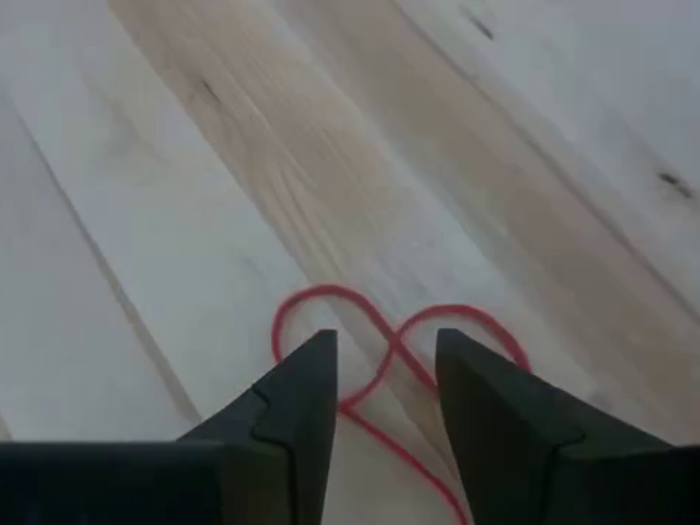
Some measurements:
Question: What distance separates the spot at (x=363, y=385) from the camera? (in cm) A rough figure will do. Just the number.
Answer: 12

Question: Would you say the spot at (x=207, y=404) sits under 30 centimetres away from the camera?
Answer: yes

Question: Work out how far the spot at (x=177, y=82) is from the camera's viewpoint. (in cm) A rough figure will do. Just the number.
Answer: 15

Question: Can you tell how far the spot at (x=12, y=115) is from the camera? (in cm) A rough figure will do. Just the number.
Answer: 15

